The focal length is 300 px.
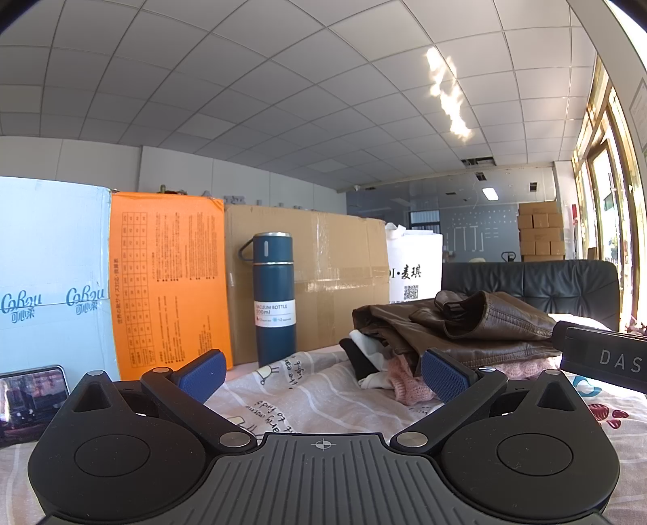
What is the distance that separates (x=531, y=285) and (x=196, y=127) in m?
3.56

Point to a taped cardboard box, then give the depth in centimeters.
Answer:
[332, 258], 60.9 centimeters

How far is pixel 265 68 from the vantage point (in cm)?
204.1

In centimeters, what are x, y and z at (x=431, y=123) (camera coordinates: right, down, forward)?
(124.6, -180.5, 304.0)

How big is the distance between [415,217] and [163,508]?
20.002 feet

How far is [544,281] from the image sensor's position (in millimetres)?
1338

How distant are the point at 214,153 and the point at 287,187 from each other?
1559mm

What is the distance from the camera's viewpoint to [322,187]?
567.2 cm

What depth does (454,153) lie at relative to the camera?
3.85 metres

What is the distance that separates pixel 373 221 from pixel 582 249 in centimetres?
426.1

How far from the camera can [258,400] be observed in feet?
1.04

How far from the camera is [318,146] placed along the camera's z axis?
3.84 m

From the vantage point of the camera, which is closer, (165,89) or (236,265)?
(236,265)

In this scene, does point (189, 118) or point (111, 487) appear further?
point (189, 118)

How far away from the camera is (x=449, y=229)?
215.34 inches

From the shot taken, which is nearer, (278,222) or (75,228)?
(75,228)

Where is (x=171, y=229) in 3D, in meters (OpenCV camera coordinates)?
(-0.222, -0.070, 0.396)

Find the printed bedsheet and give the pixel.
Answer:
[307, 387]

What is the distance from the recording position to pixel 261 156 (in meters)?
4.05
